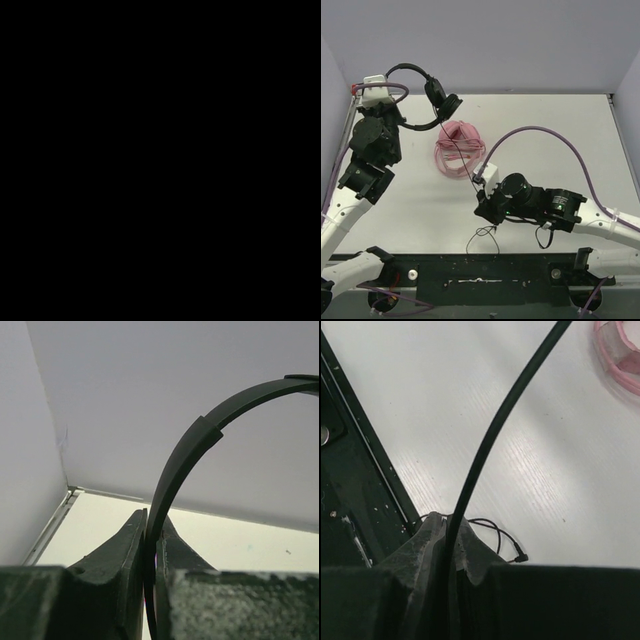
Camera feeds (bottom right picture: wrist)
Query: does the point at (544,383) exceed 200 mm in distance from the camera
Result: Yes
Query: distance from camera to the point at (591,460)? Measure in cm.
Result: 34.5 cm
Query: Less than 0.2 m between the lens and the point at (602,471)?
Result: No
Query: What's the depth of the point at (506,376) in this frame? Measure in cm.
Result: 36.5 cm
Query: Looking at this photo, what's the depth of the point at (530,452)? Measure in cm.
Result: 35.2 cm
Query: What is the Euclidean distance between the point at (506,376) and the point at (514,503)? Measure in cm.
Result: 15.8 cm
